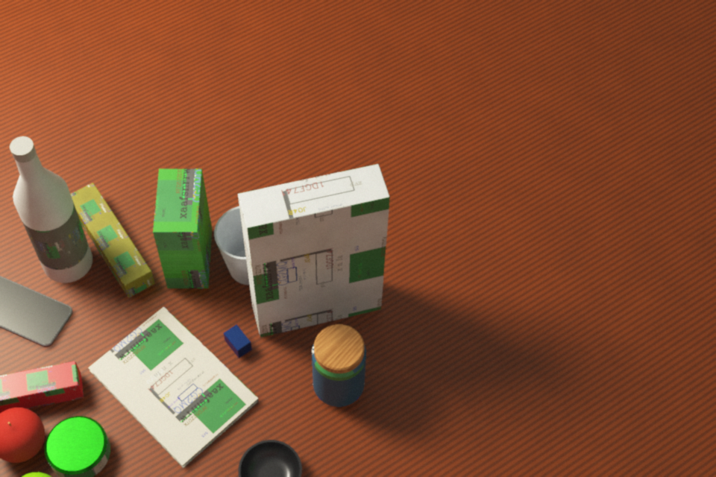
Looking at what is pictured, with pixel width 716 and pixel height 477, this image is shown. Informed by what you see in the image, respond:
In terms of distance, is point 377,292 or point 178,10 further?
point 178,10

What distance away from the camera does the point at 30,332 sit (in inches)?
65.39

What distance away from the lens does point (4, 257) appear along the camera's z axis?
5.692 ft

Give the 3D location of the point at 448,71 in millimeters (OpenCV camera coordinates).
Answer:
(156, -286, 1942)

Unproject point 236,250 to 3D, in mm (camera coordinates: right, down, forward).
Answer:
(-187, 19, 1735)

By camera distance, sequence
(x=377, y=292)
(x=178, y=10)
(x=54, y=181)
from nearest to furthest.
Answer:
(x=54, y=181), (x=377, y=292), (x=178, y=10)

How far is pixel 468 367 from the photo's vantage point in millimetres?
1654

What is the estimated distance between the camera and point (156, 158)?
6.025 feet

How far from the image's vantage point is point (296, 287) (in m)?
1.572

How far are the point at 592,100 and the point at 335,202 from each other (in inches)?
26.41

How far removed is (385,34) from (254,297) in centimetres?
62.6

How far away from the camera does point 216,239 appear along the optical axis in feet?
5.380

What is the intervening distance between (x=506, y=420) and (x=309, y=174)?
0.512 m

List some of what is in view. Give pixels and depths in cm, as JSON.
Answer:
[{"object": "can", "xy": [77, 447], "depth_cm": 154.2}, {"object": "book", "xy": [174, 386], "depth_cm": 161.7}]

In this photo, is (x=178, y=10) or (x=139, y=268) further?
(x=178, y=10)

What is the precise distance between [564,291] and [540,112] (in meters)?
0.341

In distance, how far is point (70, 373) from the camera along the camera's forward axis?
62.51 inches

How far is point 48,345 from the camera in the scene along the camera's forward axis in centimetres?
165.2
